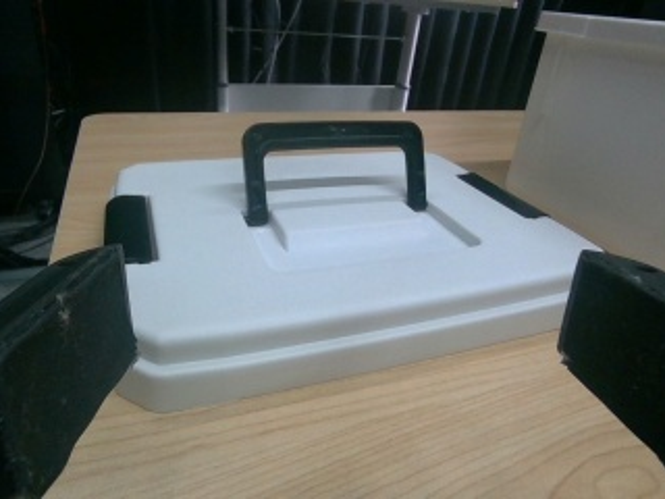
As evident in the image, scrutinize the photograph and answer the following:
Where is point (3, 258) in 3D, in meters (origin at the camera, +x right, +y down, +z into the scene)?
(-0.946, 0.027, 1.229)

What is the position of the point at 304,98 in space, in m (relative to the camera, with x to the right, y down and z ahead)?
(-0.074, -0.392, 1.170)

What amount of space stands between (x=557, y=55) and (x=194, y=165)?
0.253m

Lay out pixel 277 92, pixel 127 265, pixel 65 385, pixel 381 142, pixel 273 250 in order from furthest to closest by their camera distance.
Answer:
pixel 277 92
pixel 381 142
pixel 273 250
pixel 127 265
pixel 65 385

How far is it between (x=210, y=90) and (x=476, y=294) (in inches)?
60.82

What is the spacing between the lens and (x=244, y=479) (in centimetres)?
13.7

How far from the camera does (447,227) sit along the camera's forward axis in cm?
25.6

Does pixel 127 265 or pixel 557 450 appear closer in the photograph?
pixel 557 450

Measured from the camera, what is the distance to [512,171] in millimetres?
367

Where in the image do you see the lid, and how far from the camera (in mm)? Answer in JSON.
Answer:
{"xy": [321, 273], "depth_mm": 193}

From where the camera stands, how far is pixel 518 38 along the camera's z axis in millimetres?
1797

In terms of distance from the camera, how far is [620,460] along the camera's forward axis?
0.528ft

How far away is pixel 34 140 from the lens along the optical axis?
1.398m

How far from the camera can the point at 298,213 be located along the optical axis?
0.240 metres

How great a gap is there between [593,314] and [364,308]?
0.096 meters

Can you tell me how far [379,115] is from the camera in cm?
58.1

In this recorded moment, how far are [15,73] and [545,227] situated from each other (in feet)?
5.229

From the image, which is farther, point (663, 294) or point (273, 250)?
point (273, 250)
